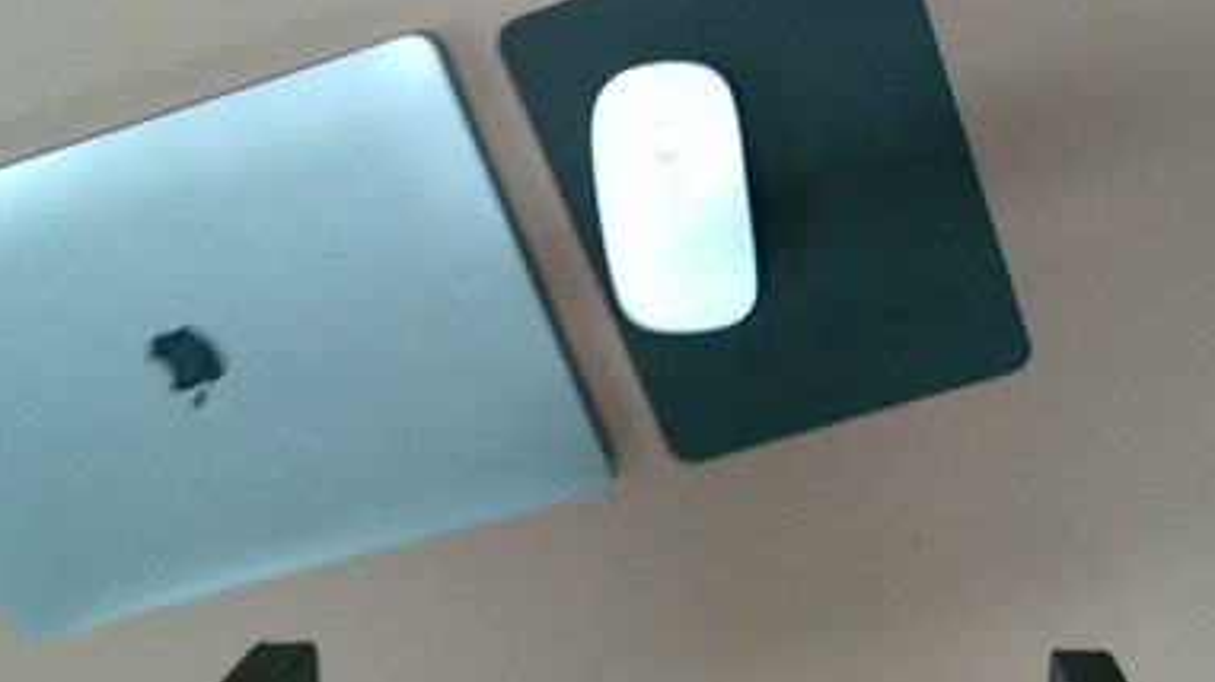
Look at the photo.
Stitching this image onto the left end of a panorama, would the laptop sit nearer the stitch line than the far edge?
No.
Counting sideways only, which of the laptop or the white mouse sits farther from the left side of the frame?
The white mouse.
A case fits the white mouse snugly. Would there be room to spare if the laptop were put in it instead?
No.
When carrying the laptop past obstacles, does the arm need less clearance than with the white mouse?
No.
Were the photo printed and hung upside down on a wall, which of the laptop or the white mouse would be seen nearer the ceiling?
The laptop.
